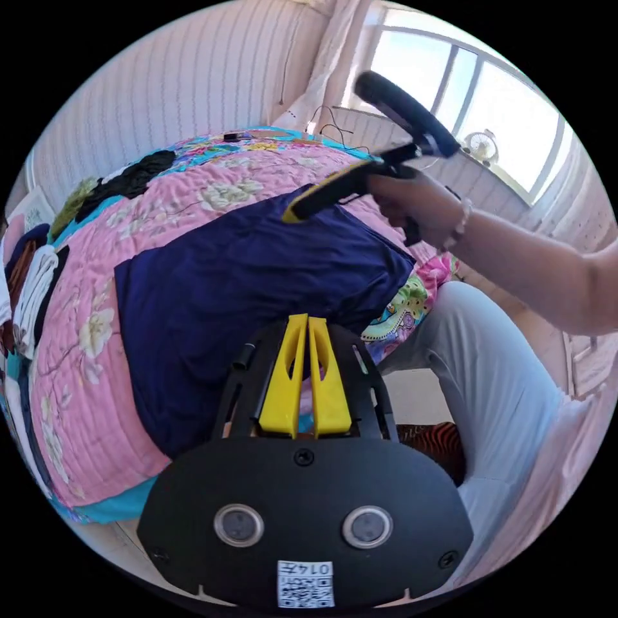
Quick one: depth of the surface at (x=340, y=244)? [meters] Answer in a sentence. The camera is 0.314 m from the surface at (x=340, y=244).
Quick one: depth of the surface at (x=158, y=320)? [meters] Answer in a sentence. The camera is 0.199 m from the surface at (x=158, y=320).
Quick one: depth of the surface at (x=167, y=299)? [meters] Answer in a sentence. The camera is 0.218 m from the surface at (x=167, y=299).
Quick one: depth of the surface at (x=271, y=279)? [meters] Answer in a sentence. The camera is 0.263 m from the surface at (x=271, y=279).
